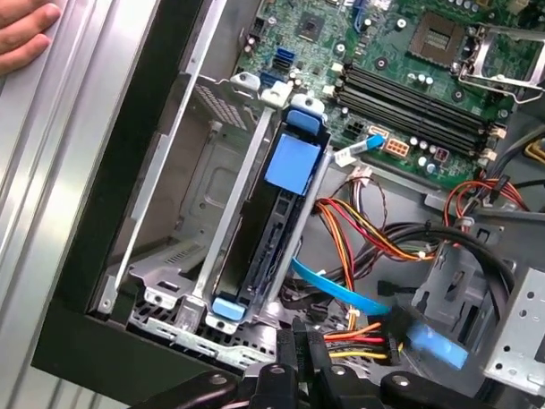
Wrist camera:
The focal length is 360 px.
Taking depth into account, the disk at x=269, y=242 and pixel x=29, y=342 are 32 centimeters apart.
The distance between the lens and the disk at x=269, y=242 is 19 centimeters.
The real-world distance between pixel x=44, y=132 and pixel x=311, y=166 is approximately 30 centimeters.
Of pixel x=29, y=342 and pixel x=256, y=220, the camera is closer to pixel x=256, y=220.
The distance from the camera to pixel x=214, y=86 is 19 centimeters.
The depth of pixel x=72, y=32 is 34 centimeters.
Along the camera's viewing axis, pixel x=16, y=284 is 35 centimeters out.
